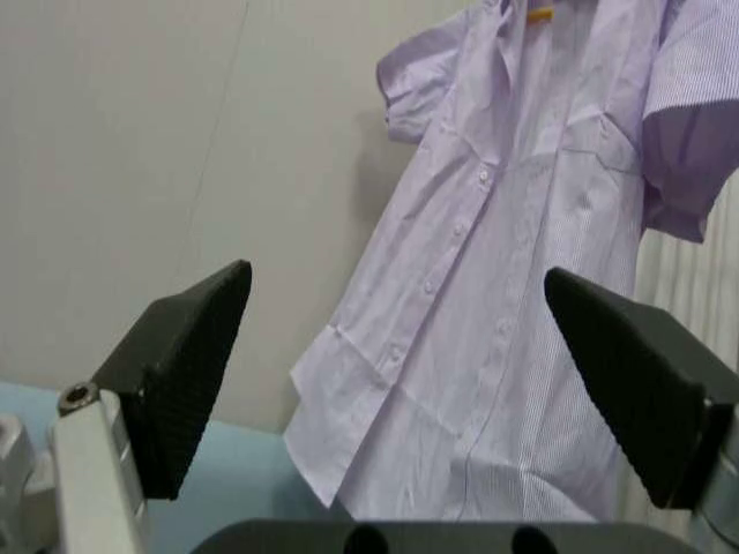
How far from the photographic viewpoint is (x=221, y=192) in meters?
0.556

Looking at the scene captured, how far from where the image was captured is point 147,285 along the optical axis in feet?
1.639

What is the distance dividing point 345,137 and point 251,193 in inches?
7.45

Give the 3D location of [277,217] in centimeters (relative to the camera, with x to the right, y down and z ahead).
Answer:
(-14.1, -7.4, 60.2)

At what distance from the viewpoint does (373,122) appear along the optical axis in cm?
69.9

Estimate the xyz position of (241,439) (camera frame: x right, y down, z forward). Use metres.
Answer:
(-0.181, 0.176, 0.548)

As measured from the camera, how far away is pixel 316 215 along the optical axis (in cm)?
63.9

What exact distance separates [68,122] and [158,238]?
0.140 metres

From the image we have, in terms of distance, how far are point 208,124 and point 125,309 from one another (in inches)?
8.82

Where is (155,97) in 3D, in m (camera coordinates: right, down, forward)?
(-0.285, -0.185, 0.505)

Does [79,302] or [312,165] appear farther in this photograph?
[312,165]

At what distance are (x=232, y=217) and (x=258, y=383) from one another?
0.196 meters

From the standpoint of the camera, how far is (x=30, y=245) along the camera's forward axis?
433mm

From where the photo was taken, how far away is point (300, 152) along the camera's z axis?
62.2 cm

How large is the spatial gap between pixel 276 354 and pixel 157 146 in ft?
0.927

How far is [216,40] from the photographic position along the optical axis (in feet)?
1.796

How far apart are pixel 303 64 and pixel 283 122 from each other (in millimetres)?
85

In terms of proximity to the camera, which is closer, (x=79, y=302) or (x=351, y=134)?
(x=79, y=302)

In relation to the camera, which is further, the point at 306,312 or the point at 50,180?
the point at 306,312

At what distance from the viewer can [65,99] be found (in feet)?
1.484

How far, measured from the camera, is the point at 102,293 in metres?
0.471
